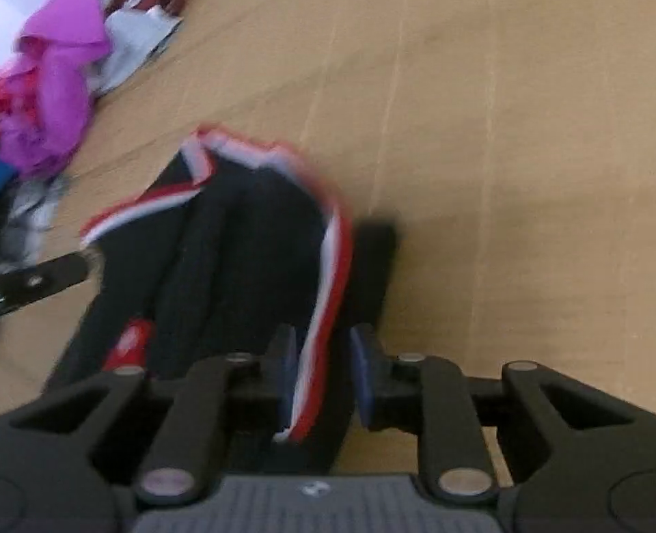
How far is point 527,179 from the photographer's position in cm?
21.5

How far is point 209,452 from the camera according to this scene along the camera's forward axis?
0.226ft

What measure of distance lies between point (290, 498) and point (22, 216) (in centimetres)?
82.8

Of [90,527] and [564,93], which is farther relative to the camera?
[564,93]

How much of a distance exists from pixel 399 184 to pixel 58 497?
0.779 ft

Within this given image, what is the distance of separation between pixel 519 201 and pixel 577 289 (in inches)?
2.02

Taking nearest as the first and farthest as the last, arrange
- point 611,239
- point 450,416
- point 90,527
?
point 90,527 < point 450,416 < point 611,239

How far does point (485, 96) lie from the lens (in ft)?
0.820

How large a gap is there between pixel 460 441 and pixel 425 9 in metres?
0.321

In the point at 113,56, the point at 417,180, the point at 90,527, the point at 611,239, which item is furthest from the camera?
the point at 113,56

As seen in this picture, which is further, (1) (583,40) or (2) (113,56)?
(2) (113,56)

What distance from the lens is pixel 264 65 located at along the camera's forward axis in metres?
0.443

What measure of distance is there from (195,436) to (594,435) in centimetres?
6.0

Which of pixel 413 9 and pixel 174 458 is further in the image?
pixel 413 9

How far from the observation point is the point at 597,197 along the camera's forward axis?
0.616ft

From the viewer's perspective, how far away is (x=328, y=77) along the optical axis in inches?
14.22

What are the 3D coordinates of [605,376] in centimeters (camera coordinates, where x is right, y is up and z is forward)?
(9.9, -4.0, 16.0)

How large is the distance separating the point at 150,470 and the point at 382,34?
0.341 metres

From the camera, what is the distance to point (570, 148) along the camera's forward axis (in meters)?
0.205

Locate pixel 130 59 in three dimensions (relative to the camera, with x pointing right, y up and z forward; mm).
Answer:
(-291, 302, 669)

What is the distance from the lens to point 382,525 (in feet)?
0.177

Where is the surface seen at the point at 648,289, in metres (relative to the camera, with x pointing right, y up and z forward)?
(0.117, -0.010, 0.160)

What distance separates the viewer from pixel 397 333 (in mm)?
229
